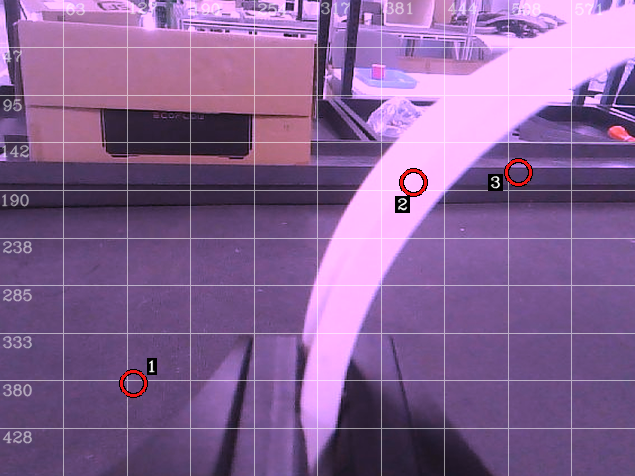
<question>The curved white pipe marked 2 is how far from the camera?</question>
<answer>Approximately 0.088 m.</answer>
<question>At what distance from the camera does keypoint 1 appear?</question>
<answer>Approximately 0.562 m.</answer>
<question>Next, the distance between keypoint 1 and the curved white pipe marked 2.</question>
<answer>Approximately 0.536 m.</answer>
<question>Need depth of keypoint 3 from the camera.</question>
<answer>Approximately 1.068 m.</answer>
